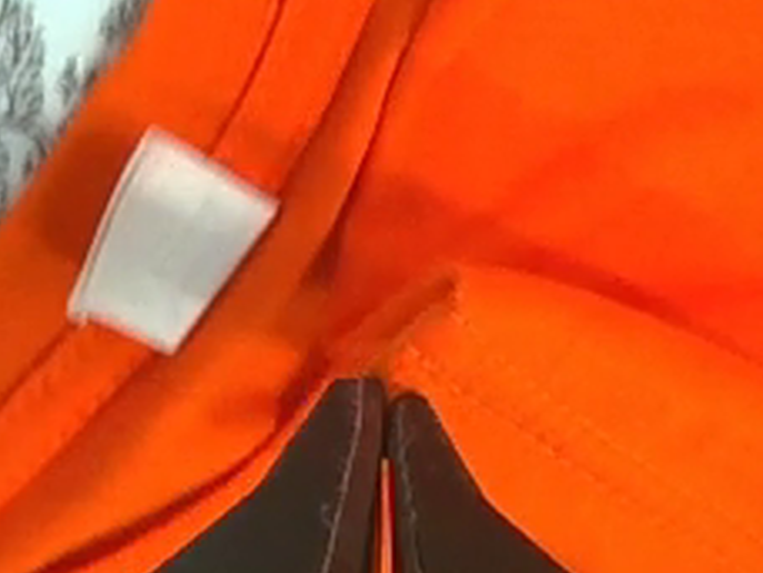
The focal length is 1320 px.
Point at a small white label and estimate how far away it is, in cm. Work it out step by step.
Pixel: (189, 219)
Edges: (120, 330), (215, 164)
Size in pixels = √((215 - 120)² + (330 - 164)²) = 191 px
Actual size ≈ 2.6 cm
Distance from the camera = focal length · actual size / size in pixels = 1320 · 2.6 / 191 = 18.0 cm
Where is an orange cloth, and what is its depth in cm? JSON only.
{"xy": [731, 58], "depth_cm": 19.7}
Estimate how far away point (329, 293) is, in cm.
19.3
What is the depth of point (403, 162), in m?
0.188
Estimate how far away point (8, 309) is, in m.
0.181
